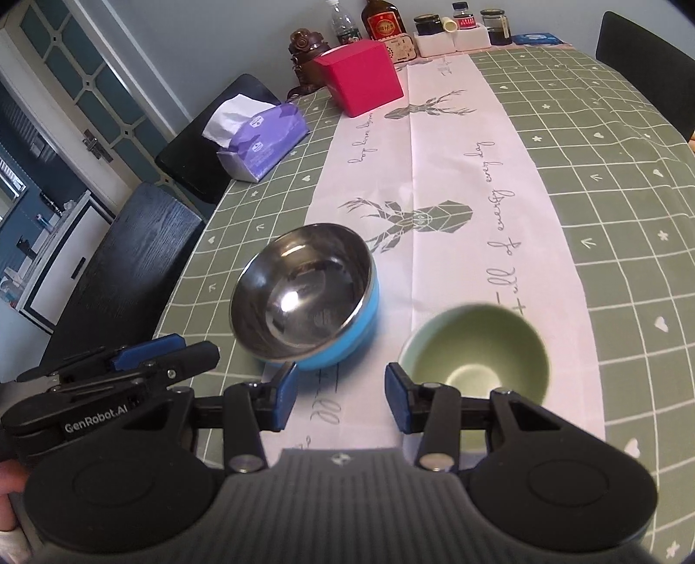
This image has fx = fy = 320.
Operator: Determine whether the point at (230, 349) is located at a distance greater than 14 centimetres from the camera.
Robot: Yes
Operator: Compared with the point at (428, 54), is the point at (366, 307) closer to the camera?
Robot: Yes
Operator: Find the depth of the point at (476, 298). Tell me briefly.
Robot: 26.5 centimetres or so.
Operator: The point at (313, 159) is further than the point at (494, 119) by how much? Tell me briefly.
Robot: 11.1 centimetres behind.
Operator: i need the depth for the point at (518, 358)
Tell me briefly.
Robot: Approximately 19.6 centimetres.
